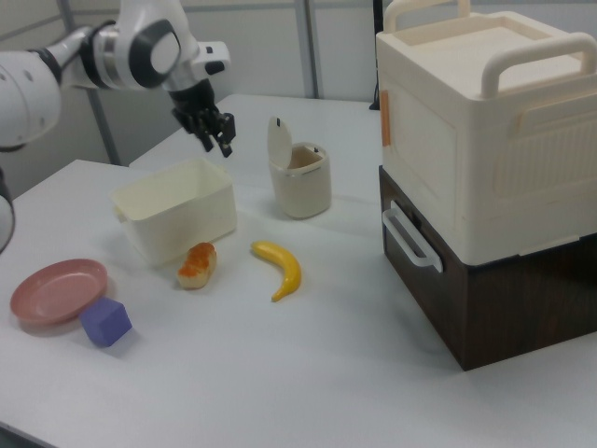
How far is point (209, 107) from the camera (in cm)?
101.5
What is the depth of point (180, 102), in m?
0.99
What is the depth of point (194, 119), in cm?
105.6
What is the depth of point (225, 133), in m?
1.04
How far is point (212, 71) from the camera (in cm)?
96.4
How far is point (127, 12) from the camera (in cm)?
84.0
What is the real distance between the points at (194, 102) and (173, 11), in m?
0.16
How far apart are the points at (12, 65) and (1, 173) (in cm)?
12.8
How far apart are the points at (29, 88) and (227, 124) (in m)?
0.42
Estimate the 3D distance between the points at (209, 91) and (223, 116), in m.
0.05
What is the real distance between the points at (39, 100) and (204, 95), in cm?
37.5
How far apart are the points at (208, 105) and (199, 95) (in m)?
0.03
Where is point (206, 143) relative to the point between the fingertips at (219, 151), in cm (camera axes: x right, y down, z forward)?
-2.5, -1.6, -0.3
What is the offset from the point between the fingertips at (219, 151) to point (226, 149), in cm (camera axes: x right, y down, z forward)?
1.7, 0.1, -3.4
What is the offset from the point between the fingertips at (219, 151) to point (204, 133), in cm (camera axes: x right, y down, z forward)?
-2.7, -3.3, -1.4
